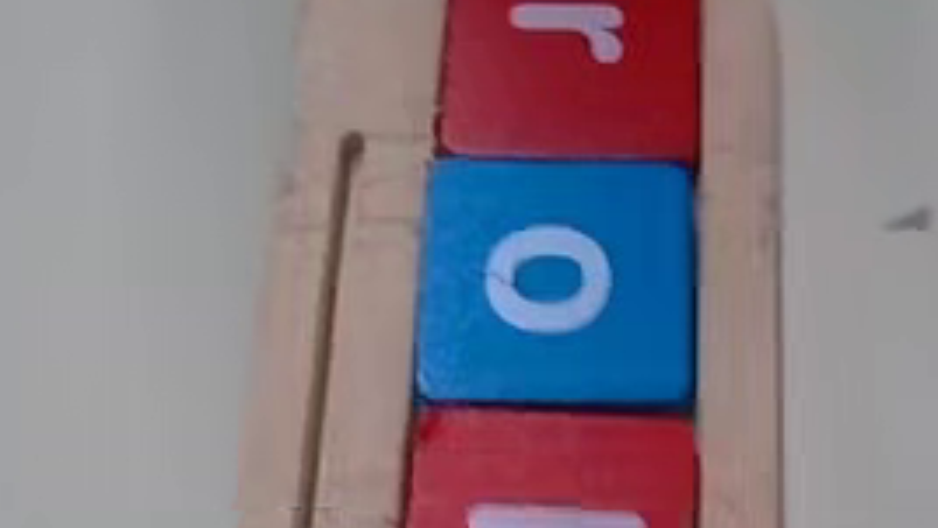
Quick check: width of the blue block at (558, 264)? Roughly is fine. 29 mm
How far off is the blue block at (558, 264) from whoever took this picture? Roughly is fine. 148 mm
